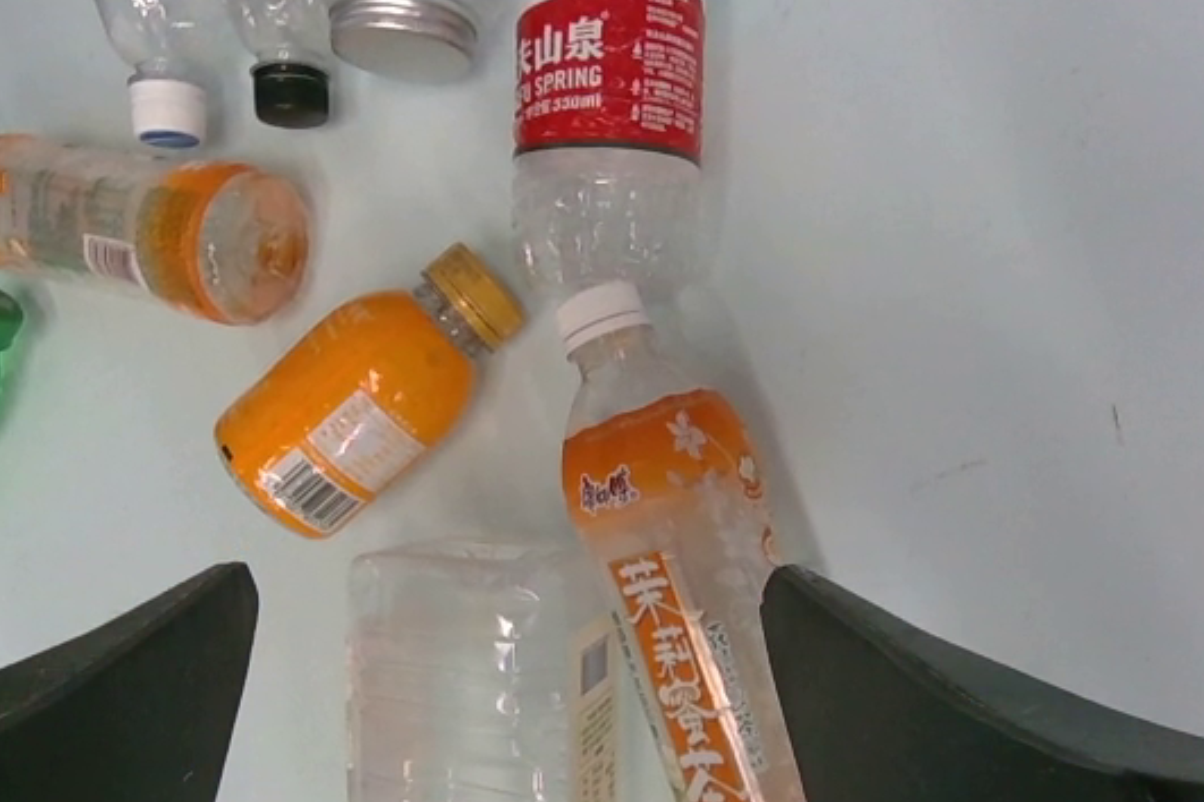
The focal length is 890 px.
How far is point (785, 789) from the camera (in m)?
0.254
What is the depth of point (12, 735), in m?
0.079
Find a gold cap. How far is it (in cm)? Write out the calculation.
Pixel: (461, 275)
Edge pixels: (442, 253), (511, 335)
Apparent size = sqrt((511 - 442)^2 + (335 - 253)^2) = 107 px
True size ≈ 3.8 cm
Depth = focal length * true size / apparent size = 890 * 3.8 / 107 = 31.6 cm
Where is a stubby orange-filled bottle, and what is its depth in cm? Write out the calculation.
Pixel: (375, 384)
Edge pixels: (252, 500), (491, 277)
Apparent size = sqrt((491 - 252)^2 + (500 - 277)^2) = 327 px
True size ≈ 11.5 cm
Depth = focal length * true size / apparent size = 890 * 11.5 / 327 = 31.3 cm
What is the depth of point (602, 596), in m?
0.303
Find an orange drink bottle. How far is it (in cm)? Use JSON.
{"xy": [209, 236], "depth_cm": 33.7}
